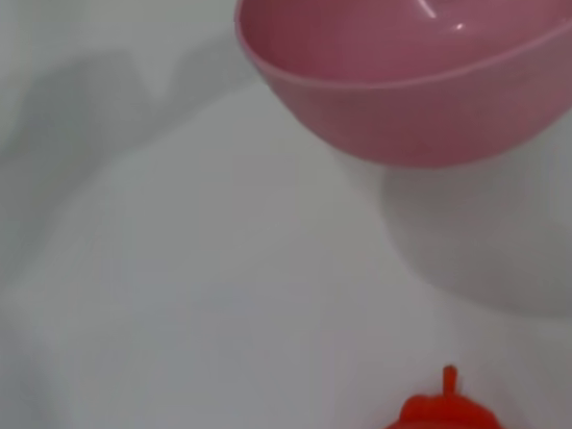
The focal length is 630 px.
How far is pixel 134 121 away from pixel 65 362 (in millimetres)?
168

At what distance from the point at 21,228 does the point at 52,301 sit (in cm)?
6.1

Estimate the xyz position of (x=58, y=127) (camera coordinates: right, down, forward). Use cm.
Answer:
(-15.3, -5.9, 43.4)

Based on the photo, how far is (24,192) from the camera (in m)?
0.401

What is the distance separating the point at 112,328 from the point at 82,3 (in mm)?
325

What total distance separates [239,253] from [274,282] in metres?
0.028

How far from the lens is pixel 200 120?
41.1cm

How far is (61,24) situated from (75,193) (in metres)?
0.201

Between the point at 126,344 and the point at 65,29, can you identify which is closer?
the point at 126,344

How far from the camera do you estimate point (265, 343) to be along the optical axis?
307 millimetres

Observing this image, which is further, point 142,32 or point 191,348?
point 142,32

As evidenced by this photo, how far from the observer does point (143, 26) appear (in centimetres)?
49.6

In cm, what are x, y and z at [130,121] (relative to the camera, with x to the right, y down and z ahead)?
(-10.3, -6.2, 42.3)

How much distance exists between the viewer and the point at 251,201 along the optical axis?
14.18 inches

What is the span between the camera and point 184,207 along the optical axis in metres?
0.367

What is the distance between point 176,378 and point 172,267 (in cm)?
6.3

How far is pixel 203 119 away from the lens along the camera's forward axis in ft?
1.349

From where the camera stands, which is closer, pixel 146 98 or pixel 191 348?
pixel 191 348

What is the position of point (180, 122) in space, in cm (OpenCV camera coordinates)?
(-6.9, -6.0, 41.4)

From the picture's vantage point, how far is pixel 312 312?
0.312 m

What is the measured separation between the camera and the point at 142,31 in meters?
0.492
